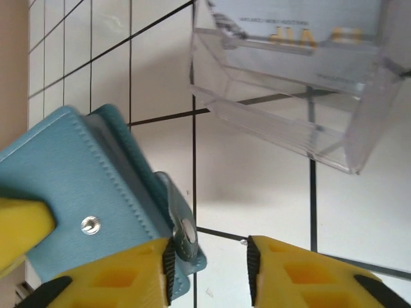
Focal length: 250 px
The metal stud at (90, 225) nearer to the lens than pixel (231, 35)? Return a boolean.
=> true
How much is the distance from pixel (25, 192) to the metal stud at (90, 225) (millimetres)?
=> 37 millimeters
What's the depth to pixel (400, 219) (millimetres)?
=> 126 millimeters
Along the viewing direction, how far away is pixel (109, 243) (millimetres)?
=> 120 millimeters
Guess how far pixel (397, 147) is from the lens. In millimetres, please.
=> 127 millimeters
